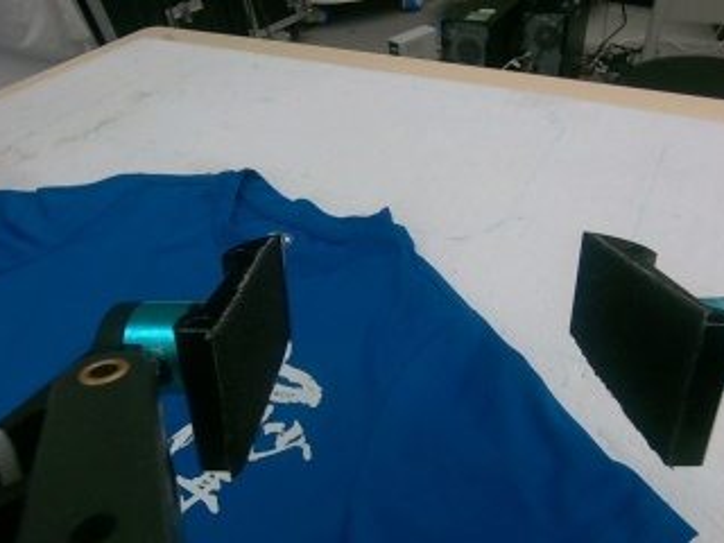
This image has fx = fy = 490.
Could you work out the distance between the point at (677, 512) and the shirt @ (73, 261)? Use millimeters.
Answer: 353 millimeters
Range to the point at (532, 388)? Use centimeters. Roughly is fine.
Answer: 20 centimeters
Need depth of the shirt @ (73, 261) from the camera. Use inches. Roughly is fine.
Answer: 13 inches
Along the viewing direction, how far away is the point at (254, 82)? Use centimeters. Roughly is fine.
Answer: 51 centimeters
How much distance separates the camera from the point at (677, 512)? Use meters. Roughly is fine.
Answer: 0.17 meters
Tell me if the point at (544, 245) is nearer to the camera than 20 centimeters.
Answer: no
